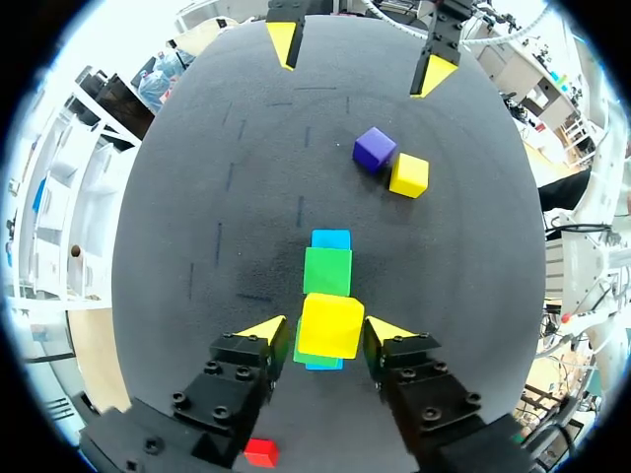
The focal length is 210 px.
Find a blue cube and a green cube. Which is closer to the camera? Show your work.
Blue cube: pixel (322, 238), depth ≈ 16.4 cm
Green cube: pixel (327, 265), depth ≈ 13.2 cm
Compare the depths: 13.2 < 16.4
Closer to the camera: green cube
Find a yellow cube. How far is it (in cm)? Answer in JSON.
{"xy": [331, 317], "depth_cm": 10.0}
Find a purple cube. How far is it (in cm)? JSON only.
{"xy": [373, 150], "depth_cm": 17.7}
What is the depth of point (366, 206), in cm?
20.0
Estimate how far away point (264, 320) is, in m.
0.183
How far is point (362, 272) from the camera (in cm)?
19.0
